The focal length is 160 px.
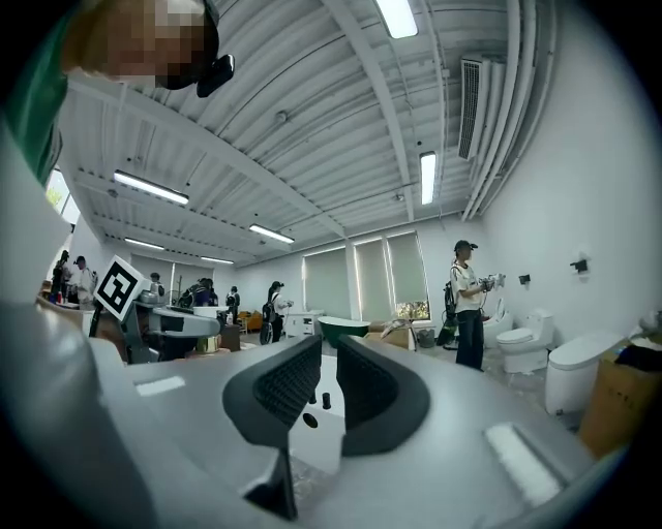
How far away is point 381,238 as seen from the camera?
4.300 metres

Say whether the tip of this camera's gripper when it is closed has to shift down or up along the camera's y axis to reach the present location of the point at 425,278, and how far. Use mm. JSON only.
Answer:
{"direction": "down", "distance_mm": 413}

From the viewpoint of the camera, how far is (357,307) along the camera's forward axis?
13.660ft

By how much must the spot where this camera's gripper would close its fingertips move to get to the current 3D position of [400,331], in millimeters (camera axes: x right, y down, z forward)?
(1103, 1037, 2022)

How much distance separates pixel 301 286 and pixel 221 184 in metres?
3.519

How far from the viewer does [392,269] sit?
395.9 centimetres

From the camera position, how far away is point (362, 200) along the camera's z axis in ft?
10.670

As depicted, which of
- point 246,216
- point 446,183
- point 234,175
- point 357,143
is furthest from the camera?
point 246,216

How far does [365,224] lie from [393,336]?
119.80 inches

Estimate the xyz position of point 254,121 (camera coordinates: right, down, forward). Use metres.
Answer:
(-0.876, -1.650, 1.397)

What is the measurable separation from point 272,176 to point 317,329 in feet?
12.398

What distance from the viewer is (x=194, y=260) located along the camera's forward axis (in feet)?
15.060

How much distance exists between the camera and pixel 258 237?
4.348 meters

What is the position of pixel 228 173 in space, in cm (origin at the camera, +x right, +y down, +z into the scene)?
(-165.3, -142.7, 212.5)

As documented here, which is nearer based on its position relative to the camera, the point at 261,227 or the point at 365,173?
the point at 365,173

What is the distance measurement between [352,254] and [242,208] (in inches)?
124.06

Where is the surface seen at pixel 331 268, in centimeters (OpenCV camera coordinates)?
(9.2, 26.7, 482.4)

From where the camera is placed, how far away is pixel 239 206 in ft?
9.972

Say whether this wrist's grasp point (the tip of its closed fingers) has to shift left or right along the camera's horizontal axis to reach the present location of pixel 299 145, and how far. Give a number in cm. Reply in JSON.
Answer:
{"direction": "left", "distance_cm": 39.1}

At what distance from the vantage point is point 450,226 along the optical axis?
132.89 inches

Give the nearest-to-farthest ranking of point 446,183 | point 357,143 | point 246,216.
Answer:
point 357,143
point 446,183
point 246,216

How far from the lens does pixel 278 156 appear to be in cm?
198.5

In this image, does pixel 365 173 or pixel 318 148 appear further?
pixel 365 173

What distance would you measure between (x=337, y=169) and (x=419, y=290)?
327.0cm

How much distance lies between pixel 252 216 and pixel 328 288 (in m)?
2.929

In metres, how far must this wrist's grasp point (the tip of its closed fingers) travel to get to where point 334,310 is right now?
4.604

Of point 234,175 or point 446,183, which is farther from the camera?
point 446,183
